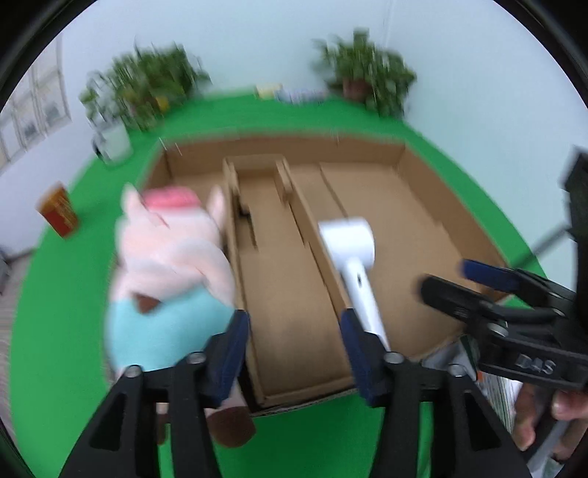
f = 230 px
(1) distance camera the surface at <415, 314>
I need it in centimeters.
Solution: 23.1 centimeters.
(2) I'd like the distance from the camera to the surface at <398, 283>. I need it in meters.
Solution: 0.255 meters.
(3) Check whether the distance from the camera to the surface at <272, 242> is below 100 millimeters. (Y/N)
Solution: N.
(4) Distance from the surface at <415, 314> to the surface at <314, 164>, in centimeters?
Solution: 29.6 centimeters.
